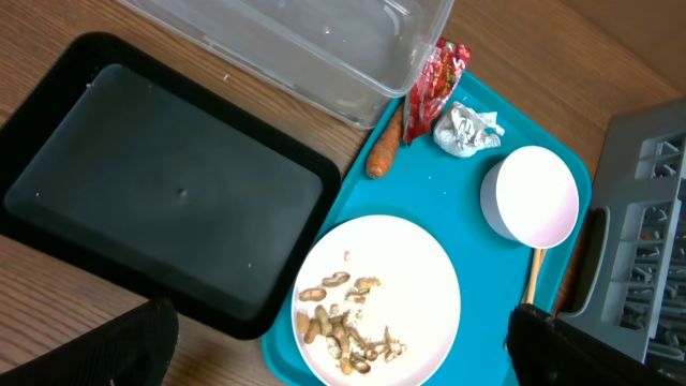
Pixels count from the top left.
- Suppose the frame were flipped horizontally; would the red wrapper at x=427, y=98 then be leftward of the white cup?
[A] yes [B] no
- [B]
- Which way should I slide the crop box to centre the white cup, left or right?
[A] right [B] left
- [A]
